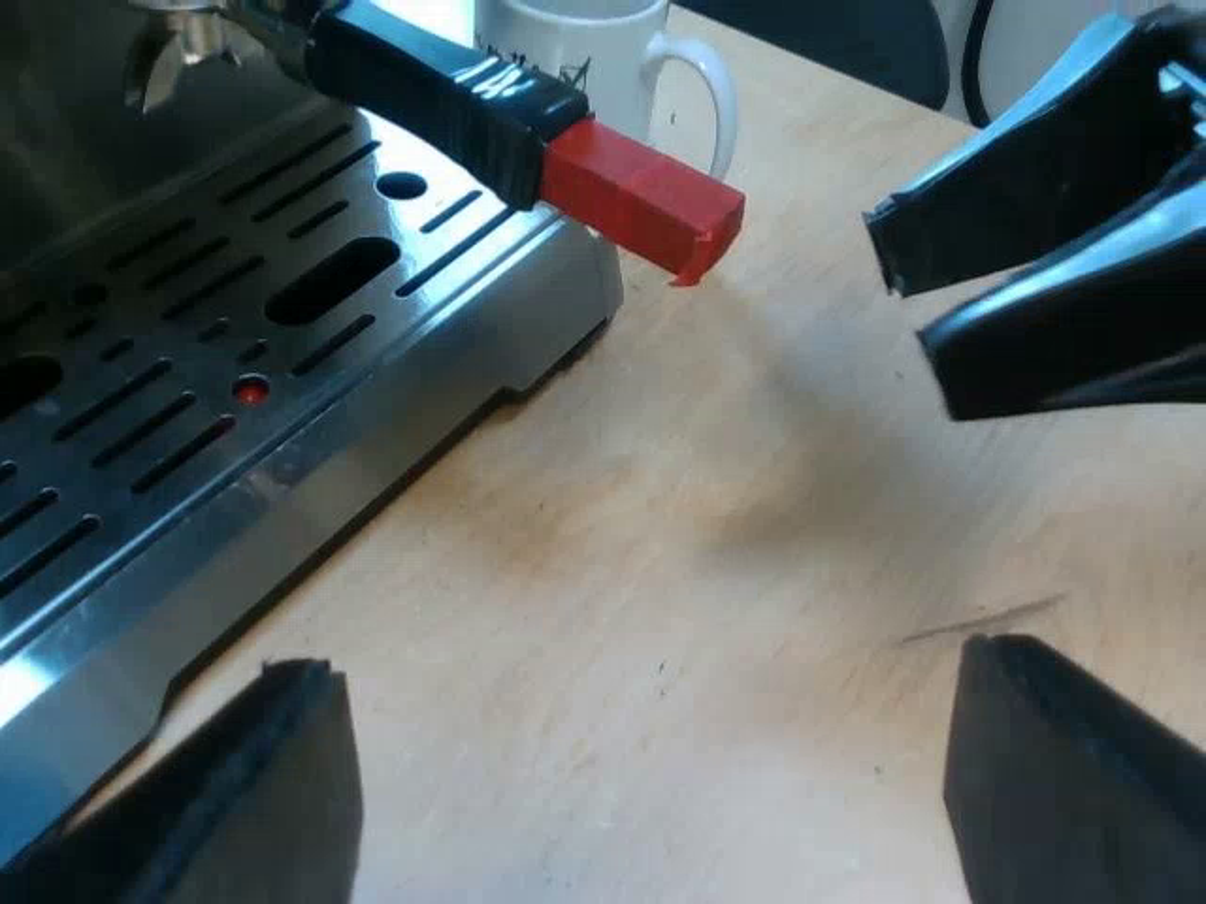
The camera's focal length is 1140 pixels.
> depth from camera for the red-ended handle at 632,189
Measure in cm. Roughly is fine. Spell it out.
twenty-six centimetres
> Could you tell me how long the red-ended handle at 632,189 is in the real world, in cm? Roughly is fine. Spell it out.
five centimetres
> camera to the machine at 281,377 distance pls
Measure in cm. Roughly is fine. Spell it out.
thirty-five centimetres
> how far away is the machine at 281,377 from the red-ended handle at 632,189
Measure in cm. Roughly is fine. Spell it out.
fourteen centimetres
